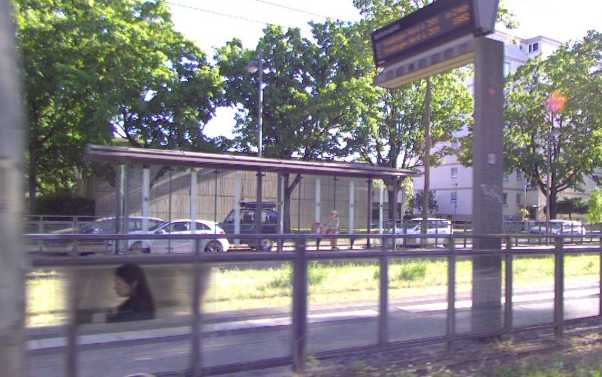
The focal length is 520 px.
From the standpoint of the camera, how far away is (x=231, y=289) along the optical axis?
8.54 m

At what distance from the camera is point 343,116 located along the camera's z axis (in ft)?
97.8

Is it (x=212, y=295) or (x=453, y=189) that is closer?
(x=212, y=295)

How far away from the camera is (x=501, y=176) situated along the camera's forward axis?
475cm

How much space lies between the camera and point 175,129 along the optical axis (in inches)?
1209

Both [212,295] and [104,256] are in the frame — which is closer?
[104,256]

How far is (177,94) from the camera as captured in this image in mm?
25616

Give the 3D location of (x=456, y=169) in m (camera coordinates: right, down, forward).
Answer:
(17.81, -2.08, 58.16)

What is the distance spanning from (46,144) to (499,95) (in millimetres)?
33147

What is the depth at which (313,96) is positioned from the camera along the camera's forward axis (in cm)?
2741

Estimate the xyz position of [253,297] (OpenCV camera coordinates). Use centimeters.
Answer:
(-71, 161, 799)

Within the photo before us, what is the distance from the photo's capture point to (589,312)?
5.15 metres

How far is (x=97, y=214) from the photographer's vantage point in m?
35.1

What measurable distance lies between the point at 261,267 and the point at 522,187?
170ft

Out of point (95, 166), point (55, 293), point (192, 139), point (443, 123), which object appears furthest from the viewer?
point (443, 123)

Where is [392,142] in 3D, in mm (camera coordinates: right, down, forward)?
(7284, -3423, 40616)

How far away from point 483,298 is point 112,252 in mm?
3134

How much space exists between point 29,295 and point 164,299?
6.37 ft

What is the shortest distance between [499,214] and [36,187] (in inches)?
1322

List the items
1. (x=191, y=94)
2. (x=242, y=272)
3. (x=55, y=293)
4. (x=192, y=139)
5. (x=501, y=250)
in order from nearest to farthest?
(x=501, y=250) → (x=55, y=293) → (x=242, y=272) → (x=192, y=139) → (x=191, y=94)

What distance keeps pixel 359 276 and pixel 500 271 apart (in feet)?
18.8

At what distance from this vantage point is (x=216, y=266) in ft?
39.0

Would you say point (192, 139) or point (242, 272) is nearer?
point (242, 272)
